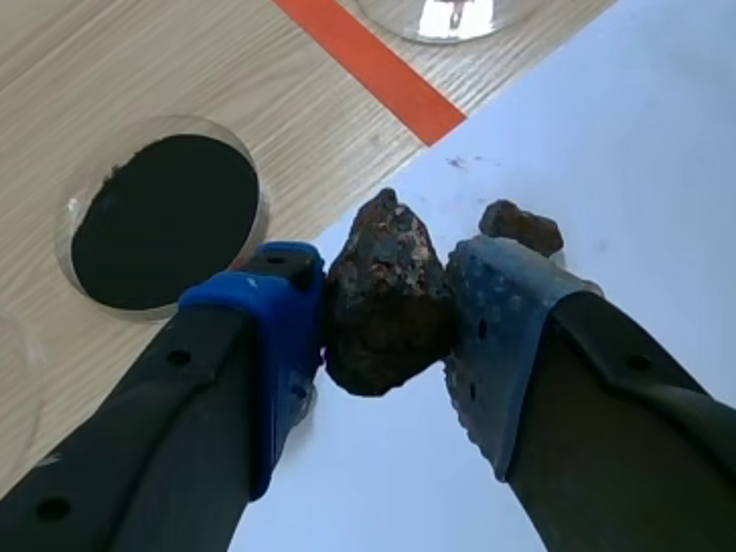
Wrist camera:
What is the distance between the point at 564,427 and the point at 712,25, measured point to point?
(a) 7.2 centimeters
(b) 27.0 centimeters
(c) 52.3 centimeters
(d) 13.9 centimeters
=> b
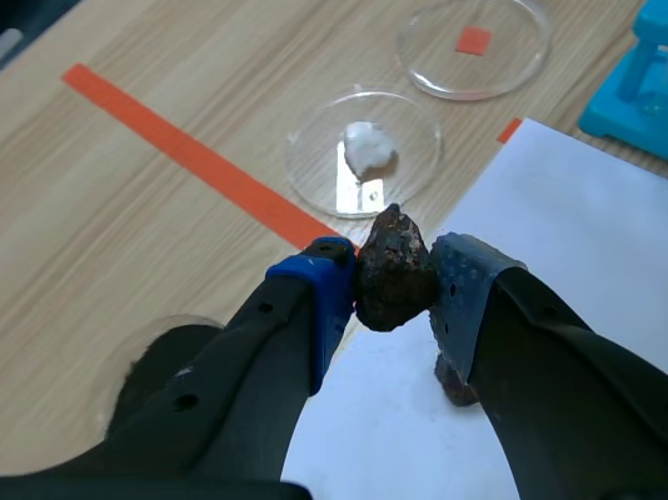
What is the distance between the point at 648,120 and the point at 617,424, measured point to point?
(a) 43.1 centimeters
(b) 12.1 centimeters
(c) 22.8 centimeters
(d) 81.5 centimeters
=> c
